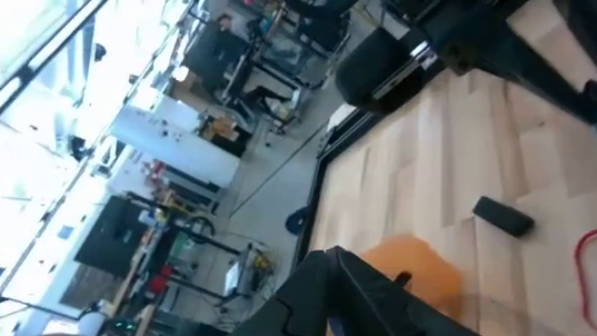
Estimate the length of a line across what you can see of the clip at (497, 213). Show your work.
Real span ≈ 5.3 cm
Endpoints: (476, 203), (531, 231)
Span in the image = √((531 - 476)² + (231 - 203)²) = 62 px
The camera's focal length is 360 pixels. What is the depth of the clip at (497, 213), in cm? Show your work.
Distance from the camera = focal length · real span / span in the image = 360 · 5.3 / 62 = 30.8 cm
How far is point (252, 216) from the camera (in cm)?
426.9
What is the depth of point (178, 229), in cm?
343.4
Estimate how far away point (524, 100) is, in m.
0.377
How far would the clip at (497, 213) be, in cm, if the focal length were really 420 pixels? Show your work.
Distance from the camera = focal length · real span / span in the image = 420 · 5.3 / 62 = 35.9 cm
